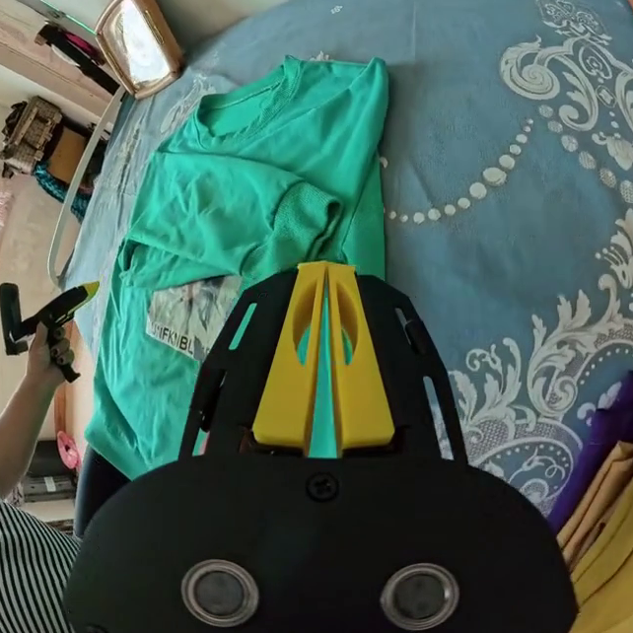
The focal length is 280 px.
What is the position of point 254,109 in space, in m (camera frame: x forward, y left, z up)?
(0.434, 0.125, 0.396)

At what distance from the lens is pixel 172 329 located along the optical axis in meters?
0.472

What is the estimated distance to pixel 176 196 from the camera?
536 mm

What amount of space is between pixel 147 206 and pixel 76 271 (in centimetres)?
74.8

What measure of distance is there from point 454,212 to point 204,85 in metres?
0.822

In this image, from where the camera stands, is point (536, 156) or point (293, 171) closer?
point (536, 156)

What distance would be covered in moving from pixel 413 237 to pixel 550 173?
185 mm

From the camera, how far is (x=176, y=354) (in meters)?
0.452

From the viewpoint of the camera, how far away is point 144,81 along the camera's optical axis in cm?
89.5

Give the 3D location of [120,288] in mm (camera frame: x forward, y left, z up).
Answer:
(619, 512, 57)

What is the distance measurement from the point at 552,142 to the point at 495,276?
18.9 centimetres

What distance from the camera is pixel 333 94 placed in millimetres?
345

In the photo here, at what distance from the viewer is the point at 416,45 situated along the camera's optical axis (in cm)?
29.4

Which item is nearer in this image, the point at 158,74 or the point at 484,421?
the point at 484,421

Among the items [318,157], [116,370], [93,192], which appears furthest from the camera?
[93,192]

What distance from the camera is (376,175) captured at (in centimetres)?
30.7

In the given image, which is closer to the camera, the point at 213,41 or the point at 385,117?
the point at 385,117

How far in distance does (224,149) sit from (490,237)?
0.487 metres

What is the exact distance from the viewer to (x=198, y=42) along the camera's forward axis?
2.292ft

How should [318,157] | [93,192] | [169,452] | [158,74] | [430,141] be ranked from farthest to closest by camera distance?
[93,192] → [158,74] → [169,452] → [318,157] → [430,141]

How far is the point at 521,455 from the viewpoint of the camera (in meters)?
0.222

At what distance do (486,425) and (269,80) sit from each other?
668 millimetres

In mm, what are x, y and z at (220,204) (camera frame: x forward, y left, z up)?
(453, 175, 196)
